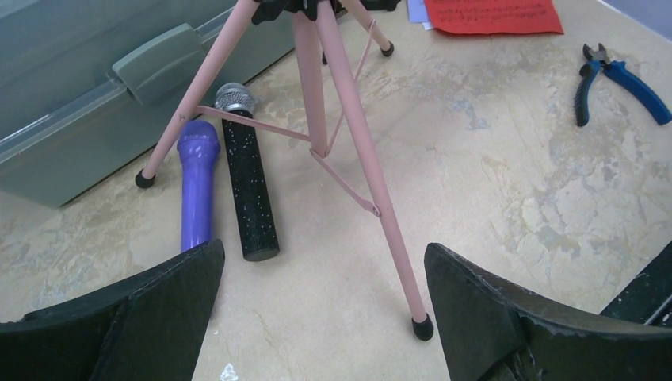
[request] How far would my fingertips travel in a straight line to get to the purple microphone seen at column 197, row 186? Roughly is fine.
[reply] 28 centimeters.
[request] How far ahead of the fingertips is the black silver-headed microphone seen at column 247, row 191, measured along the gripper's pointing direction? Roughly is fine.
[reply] 17 centimeters.
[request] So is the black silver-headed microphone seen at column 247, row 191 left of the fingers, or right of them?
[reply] Left.
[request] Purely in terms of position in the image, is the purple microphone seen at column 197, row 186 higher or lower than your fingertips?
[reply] Higher.
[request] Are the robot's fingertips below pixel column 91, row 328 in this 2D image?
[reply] No.
